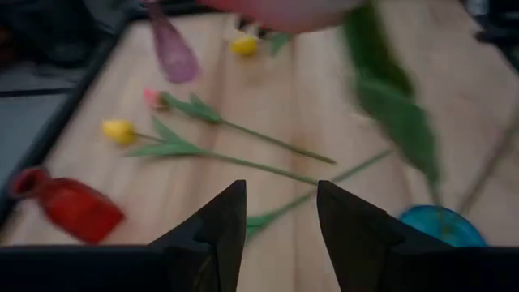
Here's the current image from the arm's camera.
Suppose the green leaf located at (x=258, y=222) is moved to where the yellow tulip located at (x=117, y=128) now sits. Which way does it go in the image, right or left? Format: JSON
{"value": "left"}
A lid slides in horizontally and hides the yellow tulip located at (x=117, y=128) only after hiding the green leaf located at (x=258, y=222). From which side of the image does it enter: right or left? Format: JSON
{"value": "right"}
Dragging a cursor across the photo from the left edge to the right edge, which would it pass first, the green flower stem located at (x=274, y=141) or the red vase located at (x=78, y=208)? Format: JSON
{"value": "the red vase"}
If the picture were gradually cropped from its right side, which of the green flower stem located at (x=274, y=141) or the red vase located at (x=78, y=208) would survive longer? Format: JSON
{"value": "the red vase"}
